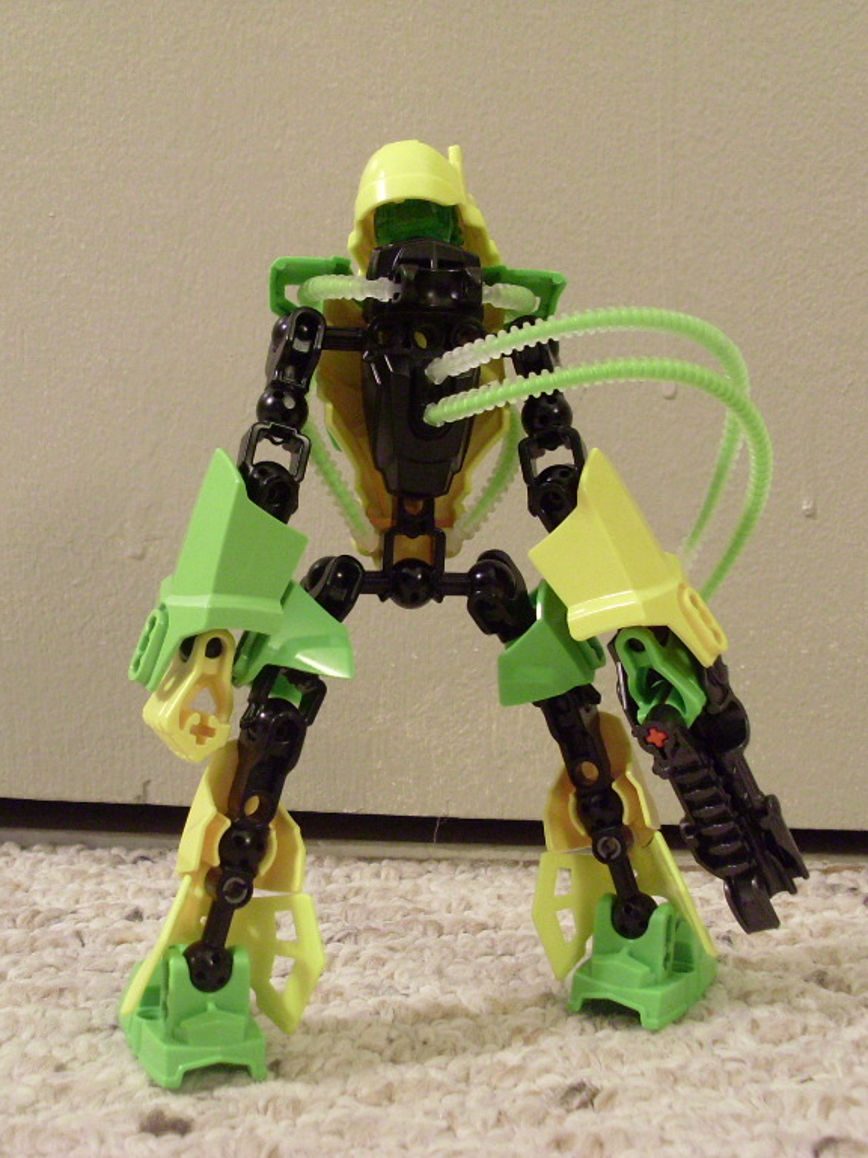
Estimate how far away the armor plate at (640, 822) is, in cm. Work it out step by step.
Edge pixels: (610, 713), (710, 957)
True size ≈ 6.1 cm
Apparent size = √((710 - 610)² + (957 - 713)²) = 264 px
Focal length ≈ 1690 px
Distance = focal length · true size / apparent size = 1690 · 6.1 / 264 = 39.0 cm
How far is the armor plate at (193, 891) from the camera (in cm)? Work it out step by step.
Edge pixels: (228, 742), (130, 1014)
True size ≈ 6.1 cm
Apparent size = √((228 - 130)² + (1014 - 742)²) = 289 px
Distance = focal length · true size / apparent size = 1690 · 6.1 / 289 = 35.7 cm
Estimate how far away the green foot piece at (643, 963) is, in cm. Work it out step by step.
Edge pixels: (591, 947), (714, 979)
True size ≈ 2.9 cm
Apparent size = √((714 - 591)² + (979 - 947)²) = 127 px
Distance = focal length · true size / apparent size = 1690 · 2.9 / 127 = 38.6 cm
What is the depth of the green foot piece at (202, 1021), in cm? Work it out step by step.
Edge pixels: (121, 1024), (258, 1024)
True size ≈ 2.9 cm
Apparent size = 258 - 121 = 137 px
Distance = focal length · true size / apparent size = 1690 · 2.9 / 137 = 35.8 cm
